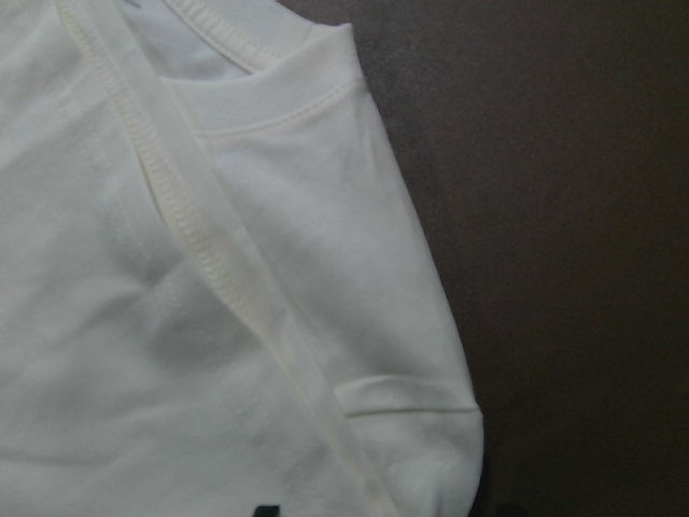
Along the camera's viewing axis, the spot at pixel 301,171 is 0.17m out.
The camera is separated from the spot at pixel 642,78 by 0.17m.
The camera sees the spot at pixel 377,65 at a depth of 0.18m.
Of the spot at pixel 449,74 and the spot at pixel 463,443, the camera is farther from the spot at pixel 449,74.
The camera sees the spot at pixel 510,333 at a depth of 0.16m.
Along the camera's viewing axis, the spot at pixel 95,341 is 0.17m out.
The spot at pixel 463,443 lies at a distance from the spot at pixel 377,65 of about 0.13m.
